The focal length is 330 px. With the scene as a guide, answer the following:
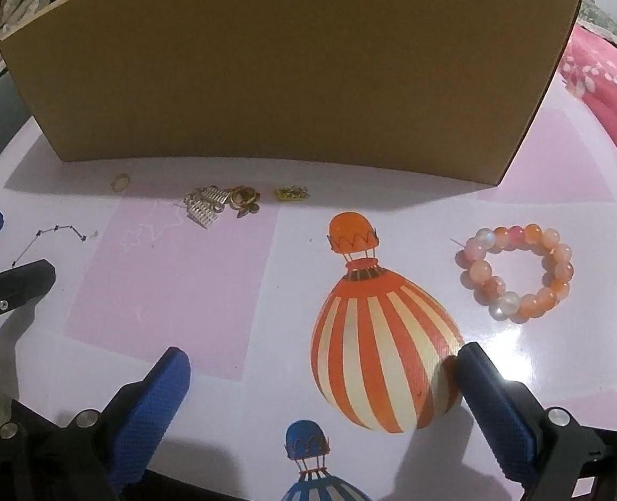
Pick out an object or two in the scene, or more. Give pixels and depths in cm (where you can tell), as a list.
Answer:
- beaded bracelet (517, 272)
- cardboard box (282, 51): 11.3 cm

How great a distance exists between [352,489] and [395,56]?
158 mm

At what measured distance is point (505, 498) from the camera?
7.8 cm

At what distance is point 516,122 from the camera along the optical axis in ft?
0.39

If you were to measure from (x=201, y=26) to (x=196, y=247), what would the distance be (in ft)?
0.32

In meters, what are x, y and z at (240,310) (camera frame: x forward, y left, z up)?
(0.126, 0.027, -0.024)

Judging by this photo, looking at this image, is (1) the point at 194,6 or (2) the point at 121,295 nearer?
(1) the point at 194,6

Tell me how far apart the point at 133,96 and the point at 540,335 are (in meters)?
0.22

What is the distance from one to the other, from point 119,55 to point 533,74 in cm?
18.2

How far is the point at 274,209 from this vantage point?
0.15 m

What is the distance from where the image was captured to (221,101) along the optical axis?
0.456 ft

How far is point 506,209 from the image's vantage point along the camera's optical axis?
14.6cm

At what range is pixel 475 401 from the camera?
87 mm

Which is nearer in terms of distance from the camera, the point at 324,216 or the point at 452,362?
the point at 452,362

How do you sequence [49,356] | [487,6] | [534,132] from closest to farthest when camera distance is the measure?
[487,6]
[49,356]
[534,132]

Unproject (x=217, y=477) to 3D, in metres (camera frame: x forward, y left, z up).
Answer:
(0.093, 0.033, -0.080)

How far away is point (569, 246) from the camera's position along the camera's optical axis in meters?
0.13

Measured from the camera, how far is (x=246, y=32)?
0.11m
